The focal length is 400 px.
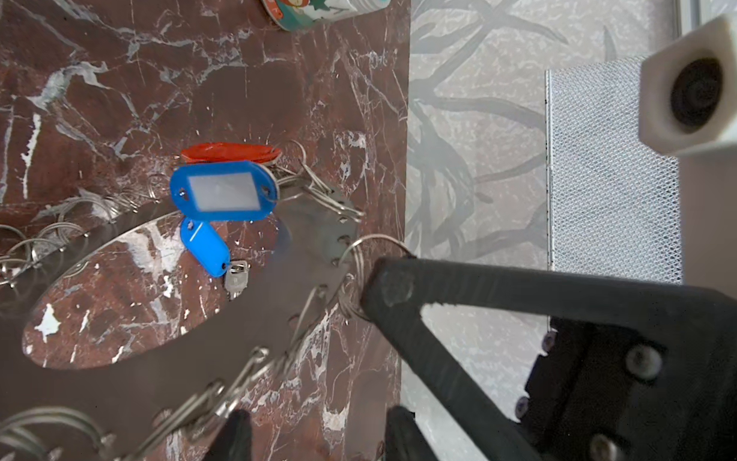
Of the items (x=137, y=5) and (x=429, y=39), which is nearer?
(x=137, y=5)

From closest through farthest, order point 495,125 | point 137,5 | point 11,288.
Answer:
point 11,288
point 137,5
point 495,125

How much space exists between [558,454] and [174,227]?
211 mm

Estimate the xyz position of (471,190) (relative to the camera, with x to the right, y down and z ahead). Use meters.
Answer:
(0.162, -0.063, 0.681)

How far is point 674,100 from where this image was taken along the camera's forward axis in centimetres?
13.1

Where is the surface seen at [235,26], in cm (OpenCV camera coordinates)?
(-9.7, -13.9, 27.4)

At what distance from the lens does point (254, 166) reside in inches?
5.52

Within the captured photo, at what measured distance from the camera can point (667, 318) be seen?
103mm

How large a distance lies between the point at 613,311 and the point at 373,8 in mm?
267

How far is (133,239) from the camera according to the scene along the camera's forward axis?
0.208 metres

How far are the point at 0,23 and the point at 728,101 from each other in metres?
0.250

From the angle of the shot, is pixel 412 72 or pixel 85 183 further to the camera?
pixel 412 72

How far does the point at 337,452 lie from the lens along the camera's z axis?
1.452 ft

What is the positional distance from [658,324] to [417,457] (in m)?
0.065

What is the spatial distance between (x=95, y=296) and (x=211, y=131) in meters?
0.120

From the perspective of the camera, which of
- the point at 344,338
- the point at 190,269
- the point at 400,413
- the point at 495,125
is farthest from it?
the point at 495,125

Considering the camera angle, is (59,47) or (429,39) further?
(429,39)

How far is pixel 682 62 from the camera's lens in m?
0.126

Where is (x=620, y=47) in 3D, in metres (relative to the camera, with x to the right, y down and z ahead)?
(0.353, -0.245, 0.609)

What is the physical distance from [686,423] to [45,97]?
24.1 cm

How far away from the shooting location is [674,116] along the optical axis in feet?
0.429

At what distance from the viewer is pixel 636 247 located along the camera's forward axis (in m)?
0.591

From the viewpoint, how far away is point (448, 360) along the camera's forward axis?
0.113 metres
